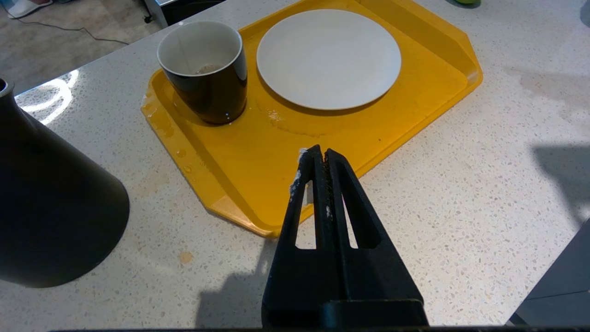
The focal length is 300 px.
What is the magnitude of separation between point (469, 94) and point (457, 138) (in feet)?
0.272

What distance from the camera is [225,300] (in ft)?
0.942

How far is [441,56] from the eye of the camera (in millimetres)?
448

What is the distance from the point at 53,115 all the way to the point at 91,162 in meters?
0.173

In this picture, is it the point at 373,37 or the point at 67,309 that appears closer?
the point at 67,309

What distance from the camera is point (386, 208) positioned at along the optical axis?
0.333 meters

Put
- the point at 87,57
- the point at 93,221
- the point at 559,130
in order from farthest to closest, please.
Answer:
the point at 87,57
the point at 559,130
the point at 93,221

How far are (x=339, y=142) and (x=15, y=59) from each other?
81.58 inches

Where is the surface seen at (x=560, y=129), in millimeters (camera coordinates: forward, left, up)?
(385, -344, 52)

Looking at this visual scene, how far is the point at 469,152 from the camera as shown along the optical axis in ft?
1.207

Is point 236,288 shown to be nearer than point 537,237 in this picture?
Yes

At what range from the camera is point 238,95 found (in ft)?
1.165

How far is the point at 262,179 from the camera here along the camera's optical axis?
1.149 feet

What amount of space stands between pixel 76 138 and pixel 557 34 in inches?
28.49

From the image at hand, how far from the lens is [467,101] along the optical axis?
409 mm

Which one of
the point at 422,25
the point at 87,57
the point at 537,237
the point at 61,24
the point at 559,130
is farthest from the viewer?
the point at 61,24

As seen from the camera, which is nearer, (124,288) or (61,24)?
(124,288)

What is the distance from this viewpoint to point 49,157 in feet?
0.763

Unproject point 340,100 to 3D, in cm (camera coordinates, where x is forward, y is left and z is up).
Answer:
(39.3, -5.9, 9.1)

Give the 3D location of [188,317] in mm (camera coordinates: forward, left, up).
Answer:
(280, 100, -138)

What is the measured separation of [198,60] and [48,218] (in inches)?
8.95

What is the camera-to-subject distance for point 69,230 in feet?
0.849

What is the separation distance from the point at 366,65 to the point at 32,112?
0.462 meters
